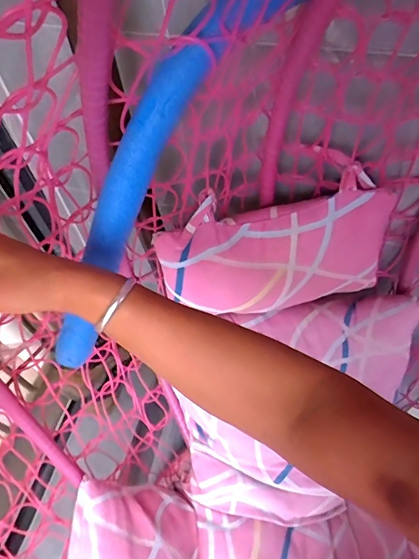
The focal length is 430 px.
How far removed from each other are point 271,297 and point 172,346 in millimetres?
335

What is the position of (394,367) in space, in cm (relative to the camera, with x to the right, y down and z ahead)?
(30.5, 14.5, 70.5)

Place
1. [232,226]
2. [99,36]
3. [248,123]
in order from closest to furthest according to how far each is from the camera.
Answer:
[99,36] < [248,123] < [232,226]

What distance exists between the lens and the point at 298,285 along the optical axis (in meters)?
0.627

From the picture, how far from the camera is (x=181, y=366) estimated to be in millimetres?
327

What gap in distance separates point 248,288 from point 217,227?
104 mm

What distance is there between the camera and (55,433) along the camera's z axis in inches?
25.00

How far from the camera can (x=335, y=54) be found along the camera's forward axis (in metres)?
0.479

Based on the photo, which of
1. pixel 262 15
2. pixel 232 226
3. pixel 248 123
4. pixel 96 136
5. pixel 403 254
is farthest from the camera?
pixel 403 254

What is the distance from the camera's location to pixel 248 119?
479 millimetres

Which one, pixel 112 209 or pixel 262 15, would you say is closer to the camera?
pixel 262 15

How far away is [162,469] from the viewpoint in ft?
2.506

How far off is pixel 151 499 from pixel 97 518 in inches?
4.04

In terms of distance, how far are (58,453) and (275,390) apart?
0.441 m

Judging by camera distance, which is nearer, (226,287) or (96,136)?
(96,136)

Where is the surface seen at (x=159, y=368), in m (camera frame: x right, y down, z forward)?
(-0.039, 0.070, 0.335)

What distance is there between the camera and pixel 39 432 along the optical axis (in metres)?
0.580

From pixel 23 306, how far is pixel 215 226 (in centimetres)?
31.1

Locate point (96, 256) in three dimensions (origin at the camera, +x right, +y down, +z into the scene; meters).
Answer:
(-0.105, -0.022, 0.397)

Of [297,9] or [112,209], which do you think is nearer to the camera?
[297,9]

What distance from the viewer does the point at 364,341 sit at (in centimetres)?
69.1

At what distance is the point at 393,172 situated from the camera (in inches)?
22.46

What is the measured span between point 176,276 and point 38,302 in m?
0.292
